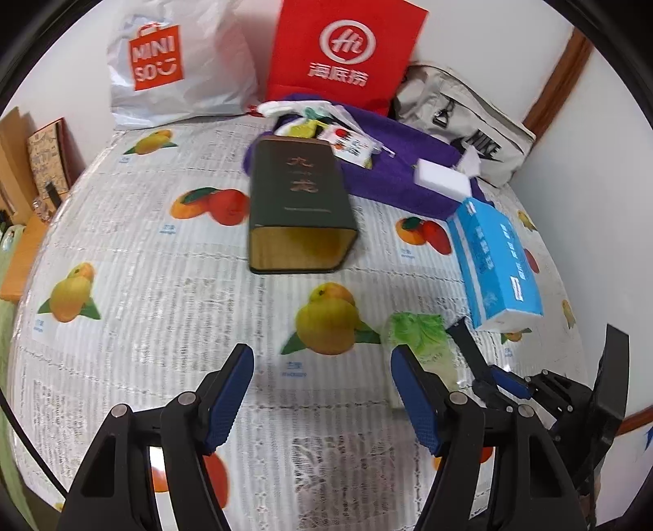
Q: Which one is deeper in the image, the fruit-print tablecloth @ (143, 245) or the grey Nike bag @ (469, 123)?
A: grey Nike bag
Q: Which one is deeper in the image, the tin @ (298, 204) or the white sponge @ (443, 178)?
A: white sponge
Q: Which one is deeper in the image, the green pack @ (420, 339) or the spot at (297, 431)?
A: green pack @ (420, 339)
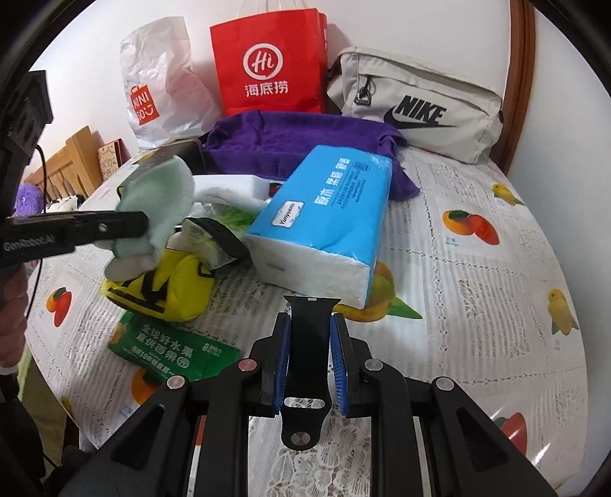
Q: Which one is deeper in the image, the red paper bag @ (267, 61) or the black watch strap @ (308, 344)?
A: red paper bag
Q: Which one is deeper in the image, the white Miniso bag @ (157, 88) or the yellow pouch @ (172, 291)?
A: white Miniso bag
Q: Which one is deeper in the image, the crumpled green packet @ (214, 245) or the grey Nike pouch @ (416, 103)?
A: grey Nike pouch
